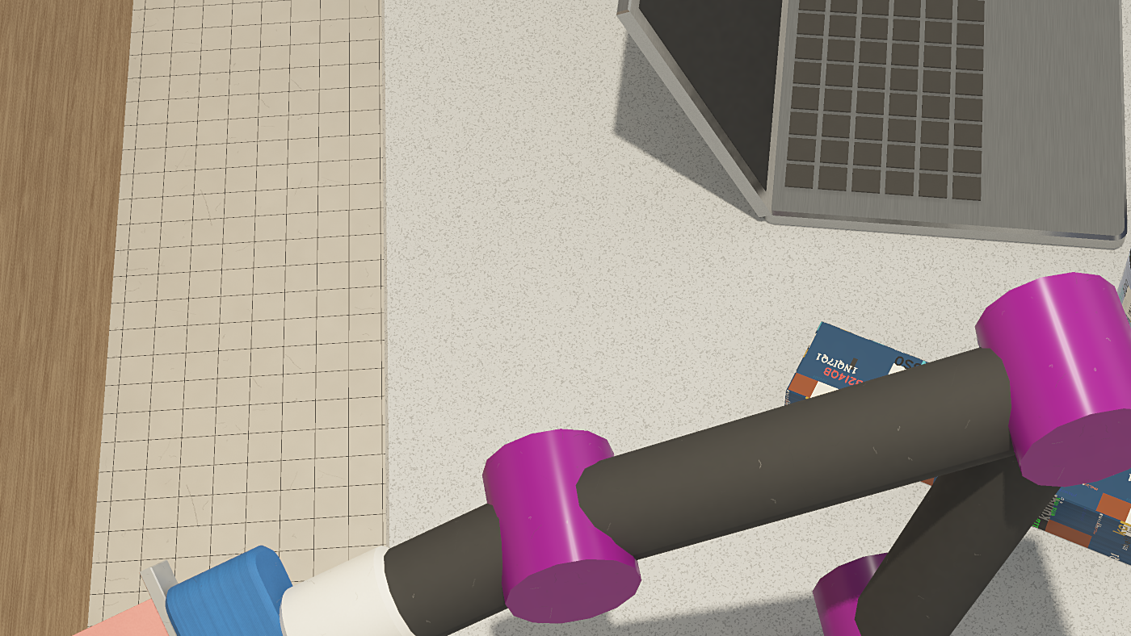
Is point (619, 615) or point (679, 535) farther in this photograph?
point (619, 615)

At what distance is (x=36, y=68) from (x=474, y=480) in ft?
2.687

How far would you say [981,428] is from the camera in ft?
2.610

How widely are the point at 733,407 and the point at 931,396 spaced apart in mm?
384

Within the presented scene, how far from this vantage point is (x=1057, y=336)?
0.782m

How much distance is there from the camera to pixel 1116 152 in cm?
125.1

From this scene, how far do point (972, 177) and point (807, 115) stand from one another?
10.3cm

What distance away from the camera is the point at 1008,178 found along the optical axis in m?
1.244

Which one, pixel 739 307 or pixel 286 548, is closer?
pixel 739 307

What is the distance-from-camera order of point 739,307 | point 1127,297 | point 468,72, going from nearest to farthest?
point 1127,297 < point 739,307 < point 468,72

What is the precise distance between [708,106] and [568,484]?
1.234ft

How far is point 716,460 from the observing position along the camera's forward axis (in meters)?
0.832

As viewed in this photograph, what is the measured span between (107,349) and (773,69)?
0.941 m

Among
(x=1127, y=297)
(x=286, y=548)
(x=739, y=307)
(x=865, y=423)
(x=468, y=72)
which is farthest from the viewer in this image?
(x=286, y=548)

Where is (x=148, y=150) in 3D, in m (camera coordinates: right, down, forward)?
(-0.412, -0.166, 2.151)

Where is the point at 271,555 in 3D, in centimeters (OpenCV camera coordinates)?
(-12.3, 9.9, 90.7)

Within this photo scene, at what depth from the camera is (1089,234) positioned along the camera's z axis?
122.1cm

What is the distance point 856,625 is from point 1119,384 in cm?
22.5

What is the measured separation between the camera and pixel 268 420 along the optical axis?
197.8 cm

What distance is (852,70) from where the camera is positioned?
4.232ft

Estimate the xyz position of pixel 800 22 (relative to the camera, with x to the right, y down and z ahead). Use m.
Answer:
(0.141, -0.178, 1.311)

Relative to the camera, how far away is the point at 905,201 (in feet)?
4.062
